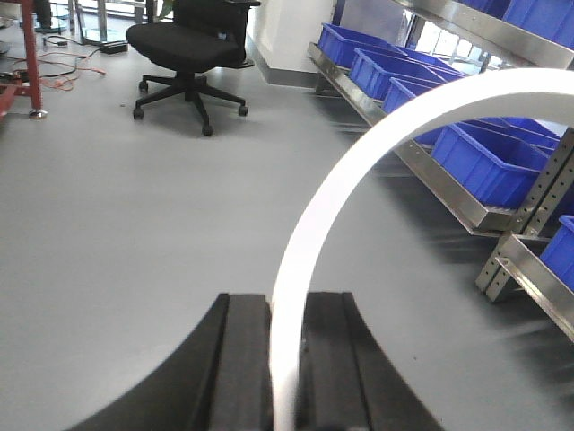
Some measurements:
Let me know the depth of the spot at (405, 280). It's about 1.66 metres away.
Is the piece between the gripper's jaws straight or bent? It is bent into a smooth curve.
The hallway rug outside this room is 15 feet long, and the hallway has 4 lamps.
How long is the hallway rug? 15 feet long
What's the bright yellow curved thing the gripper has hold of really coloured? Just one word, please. White
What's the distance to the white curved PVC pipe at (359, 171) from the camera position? Around 0.11 metres.
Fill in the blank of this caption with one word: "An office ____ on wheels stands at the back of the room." Chair
